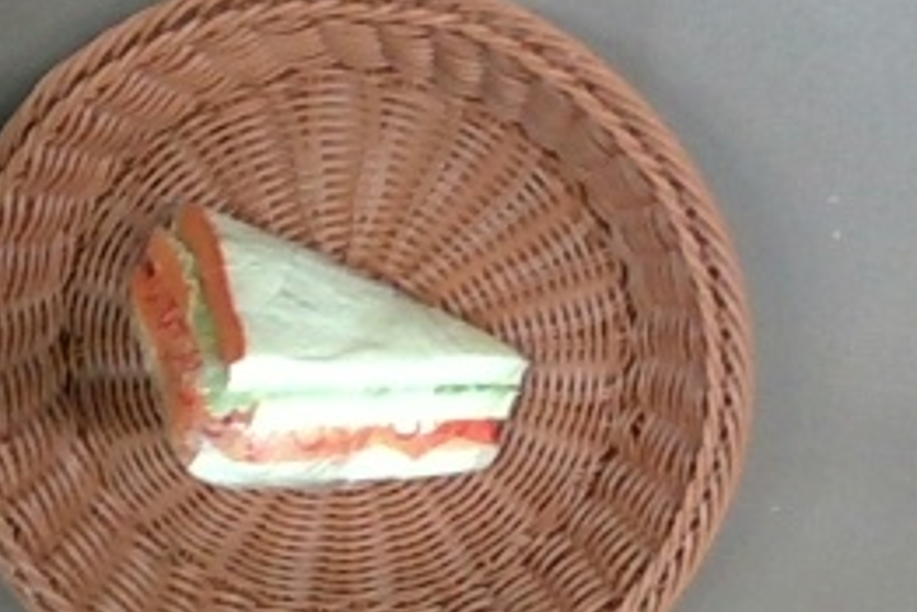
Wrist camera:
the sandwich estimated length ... 5 inches.
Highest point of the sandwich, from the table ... 5 inches.
